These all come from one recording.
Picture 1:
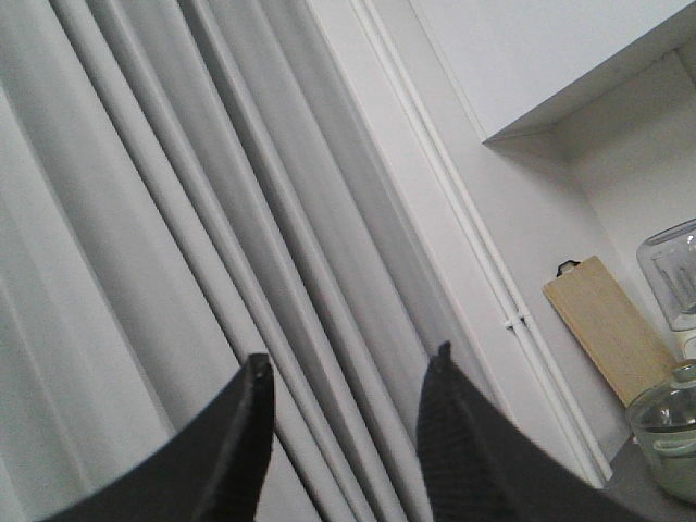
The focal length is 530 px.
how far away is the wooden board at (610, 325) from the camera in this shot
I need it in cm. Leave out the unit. 129.4
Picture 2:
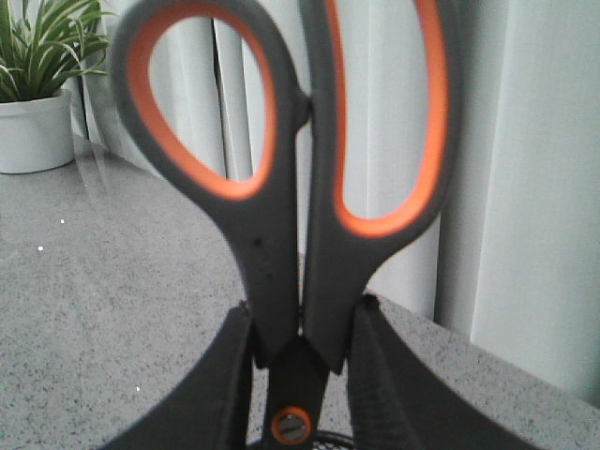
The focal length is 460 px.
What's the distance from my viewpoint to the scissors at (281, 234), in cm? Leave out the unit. 9.3
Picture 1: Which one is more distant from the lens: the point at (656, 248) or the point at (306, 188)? point at (656, 248)
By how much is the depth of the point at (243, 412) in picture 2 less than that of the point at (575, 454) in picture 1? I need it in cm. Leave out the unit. 99.0
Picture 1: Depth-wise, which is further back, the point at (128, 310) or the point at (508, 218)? point at (508, 218)
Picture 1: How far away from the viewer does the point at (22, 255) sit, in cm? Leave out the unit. 61.4
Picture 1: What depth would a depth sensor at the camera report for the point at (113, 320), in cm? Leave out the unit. 60.9
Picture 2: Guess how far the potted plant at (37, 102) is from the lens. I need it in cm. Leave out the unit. 81.5
